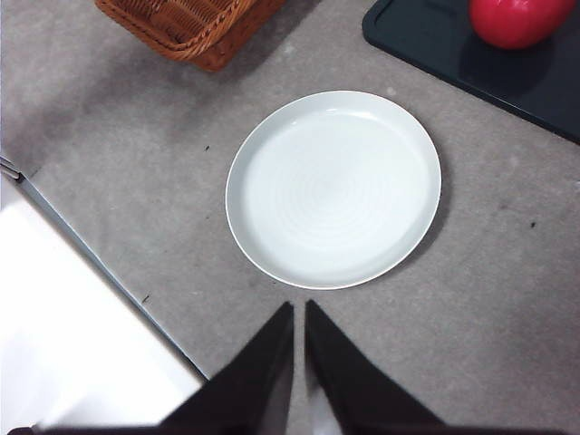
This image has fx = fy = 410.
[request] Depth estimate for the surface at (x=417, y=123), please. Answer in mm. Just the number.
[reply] 348
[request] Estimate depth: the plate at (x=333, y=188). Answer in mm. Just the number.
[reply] 362
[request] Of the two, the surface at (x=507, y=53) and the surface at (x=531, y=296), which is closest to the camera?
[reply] surface at (x=531, y=296)
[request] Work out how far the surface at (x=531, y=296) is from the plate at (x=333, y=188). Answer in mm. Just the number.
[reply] 172
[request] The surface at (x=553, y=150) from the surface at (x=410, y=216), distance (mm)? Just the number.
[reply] 123
